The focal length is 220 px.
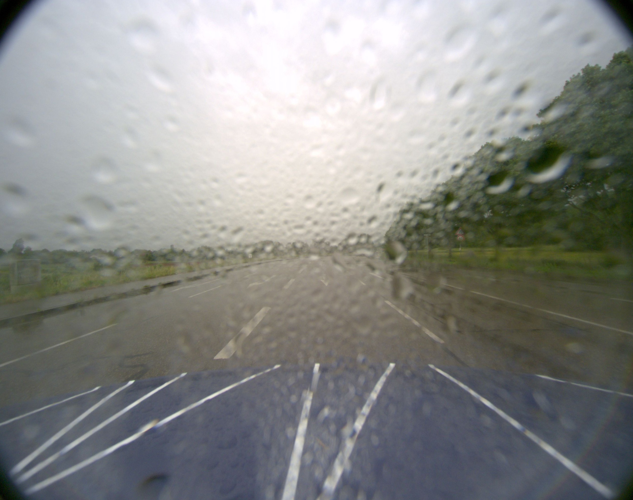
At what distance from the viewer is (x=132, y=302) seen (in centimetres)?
833

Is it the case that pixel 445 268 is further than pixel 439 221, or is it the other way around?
pixel 439 221

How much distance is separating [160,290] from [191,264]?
1147 cm

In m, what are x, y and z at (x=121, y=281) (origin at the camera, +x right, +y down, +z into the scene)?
(-10.35, 1.51, 11.73)

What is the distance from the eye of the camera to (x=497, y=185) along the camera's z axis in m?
19.2

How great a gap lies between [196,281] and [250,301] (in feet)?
28.9

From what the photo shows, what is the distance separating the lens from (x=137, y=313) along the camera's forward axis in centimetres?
678

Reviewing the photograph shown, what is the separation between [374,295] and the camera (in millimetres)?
8135

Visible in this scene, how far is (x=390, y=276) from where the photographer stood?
1345 centimetres

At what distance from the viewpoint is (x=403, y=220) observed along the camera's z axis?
4943 cm

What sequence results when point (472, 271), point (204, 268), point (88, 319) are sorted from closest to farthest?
point (88, 319)
point (472, 271)
point (204, 268)

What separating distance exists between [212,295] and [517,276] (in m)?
16.5

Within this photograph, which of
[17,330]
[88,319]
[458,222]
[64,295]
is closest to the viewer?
[17,330]

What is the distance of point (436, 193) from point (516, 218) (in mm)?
11422

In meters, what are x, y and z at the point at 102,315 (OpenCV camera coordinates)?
(-6.55, 1.91, 6.76)

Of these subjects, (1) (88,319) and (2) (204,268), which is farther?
(2) (204,268)

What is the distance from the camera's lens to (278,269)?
20.3 metres

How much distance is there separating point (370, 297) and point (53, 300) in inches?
465

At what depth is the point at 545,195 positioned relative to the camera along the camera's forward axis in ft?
50.2

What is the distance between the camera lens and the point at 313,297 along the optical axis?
7.93 m

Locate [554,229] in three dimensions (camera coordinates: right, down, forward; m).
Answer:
(77.23, -7.61, 72.53)

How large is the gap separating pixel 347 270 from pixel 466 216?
17585mm

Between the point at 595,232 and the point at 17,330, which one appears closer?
the point at 17,330
